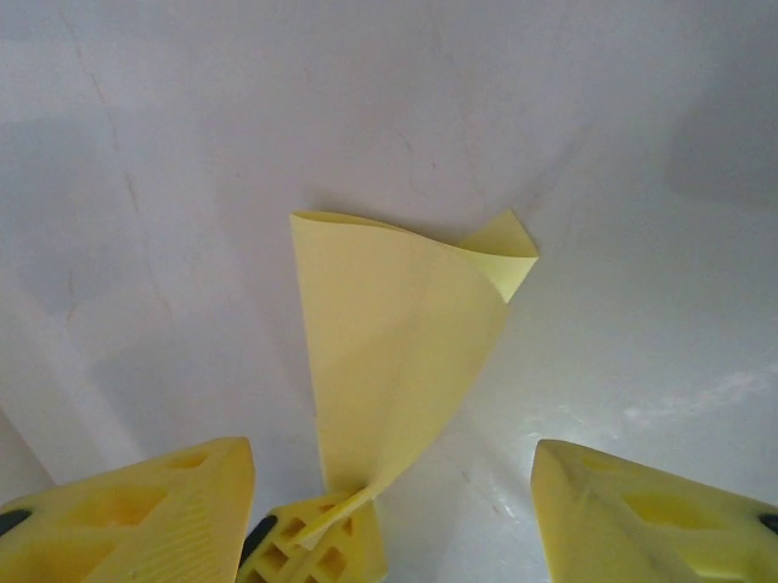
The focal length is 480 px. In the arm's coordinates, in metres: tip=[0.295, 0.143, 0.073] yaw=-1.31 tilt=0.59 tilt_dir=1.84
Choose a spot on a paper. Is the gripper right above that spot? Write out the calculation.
Paper: pixel (406, 310)
Going straight down, the gripper lands at: (509, 329)
Gap right in the image ~ -0.033 m
Gap up in the image ~ -0.003 m
Image right, in the arm's axes = (cos(yaw), sin(yaw)) = (cos(-1.31), sin(-1.31)) = (0.258, -0.966)
Image up, in the arm's axes = (-sin(yaw), cos(yaw)) = (0.966, 0.258)
Move = gap right * image right + gap up * image up = -0.033 * (0.258, -0.966) + (-0.003) * (0.966, 0.258) = (-0.011, 0.031) m
Target = tip + move = (0.295, 0.143) + (-0.011, 0.031) = (0.284, 0.174) m
Length of the move = sqrt((-0.011)**2 + 0.031**2) = 0.033 m
Lined up (within 0.02 m)? 0.033 >= 0.02, so no
